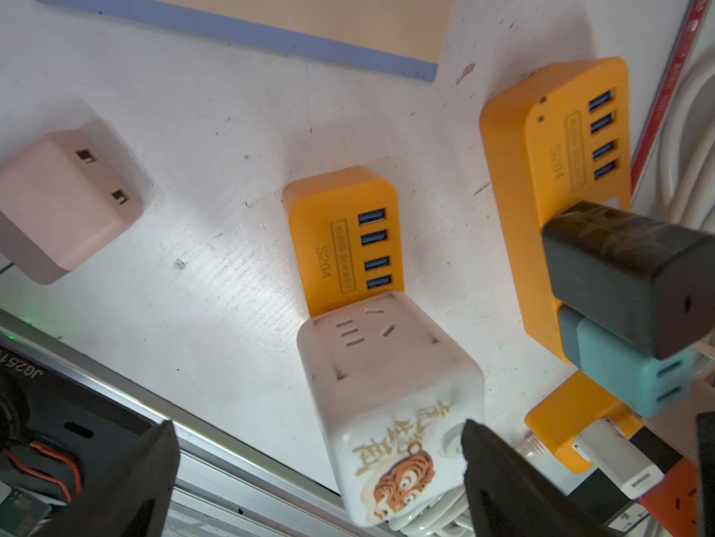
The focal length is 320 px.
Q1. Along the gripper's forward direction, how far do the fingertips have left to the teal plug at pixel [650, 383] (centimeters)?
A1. 4.3

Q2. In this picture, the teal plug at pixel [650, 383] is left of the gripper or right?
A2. right

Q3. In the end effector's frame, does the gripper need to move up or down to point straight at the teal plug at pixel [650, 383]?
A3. down

